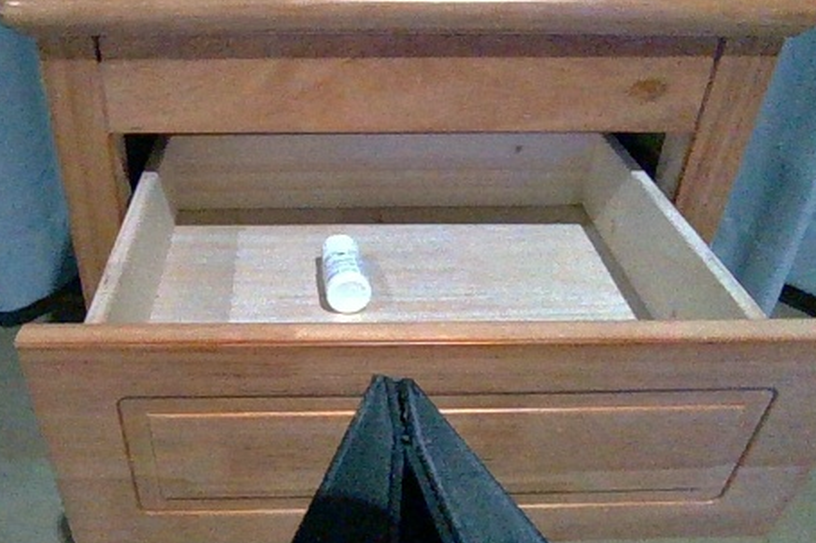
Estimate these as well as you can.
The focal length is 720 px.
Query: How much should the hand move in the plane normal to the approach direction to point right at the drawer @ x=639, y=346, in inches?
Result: right 4.8 in, down 4.3 in
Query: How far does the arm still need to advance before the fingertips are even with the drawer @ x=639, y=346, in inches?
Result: ~6.2 in
